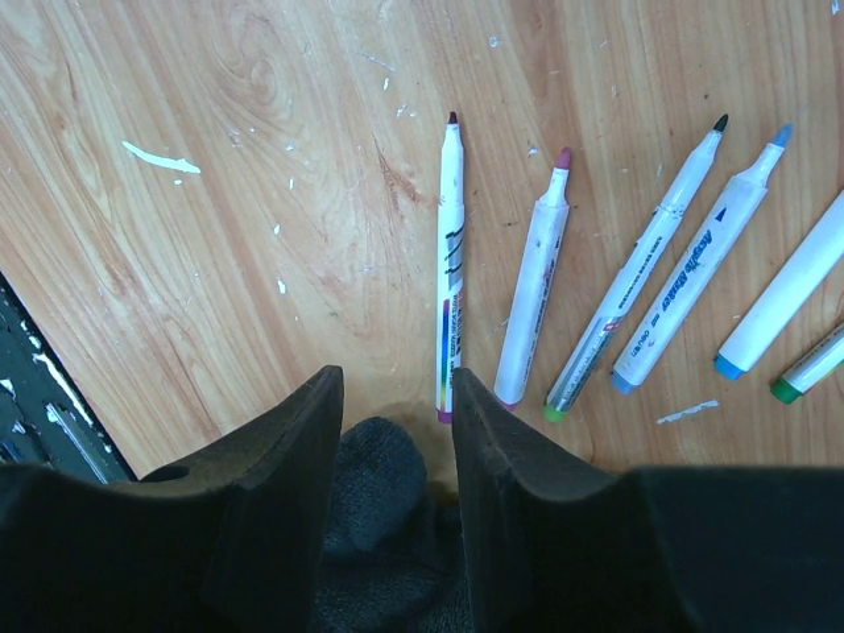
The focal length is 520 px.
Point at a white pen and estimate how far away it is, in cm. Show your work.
Pixel: (745, 190)
Opposite edges: (617, 387), (789, 124)
Apparent size = sqrt((789 - 617)^2 + (387 - 124)^2) = 314 px
Physical size: about 11.1 cm
Distance = focal length * physical size / apparent size = 520 * 11.1 / 314 = 18.4 cm
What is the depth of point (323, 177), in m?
0.204
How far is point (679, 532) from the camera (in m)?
0.031
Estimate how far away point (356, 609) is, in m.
0.183
